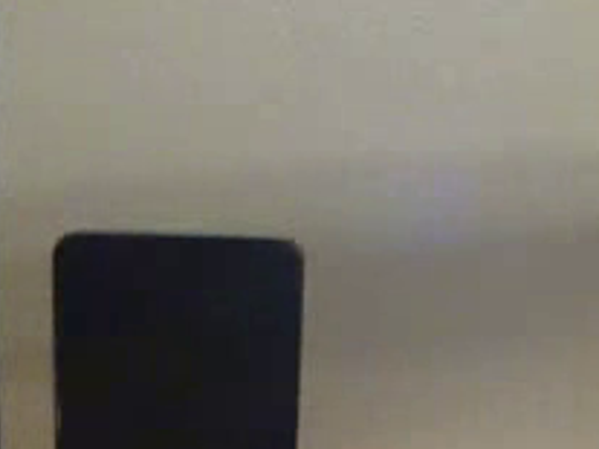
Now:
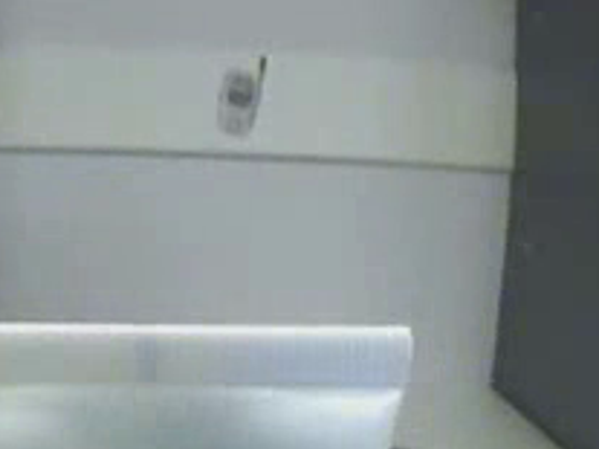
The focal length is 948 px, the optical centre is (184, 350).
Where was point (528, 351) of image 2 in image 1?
out of view
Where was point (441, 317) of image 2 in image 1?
out of view
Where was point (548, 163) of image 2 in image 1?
out of view
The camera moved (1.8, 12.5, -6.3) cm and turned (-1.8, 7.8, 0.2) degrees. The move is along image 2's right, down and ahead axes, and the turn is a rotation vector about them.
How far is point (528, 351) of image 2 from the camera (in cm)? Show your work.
Same point in image 1: out of view, so can't triangulate
Depth ≈ 53.6 cm
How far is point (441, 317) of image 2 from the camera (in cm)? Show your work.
Same point in image 1: out of view, so can't triangulate
Depth ≈ 60.0 cm
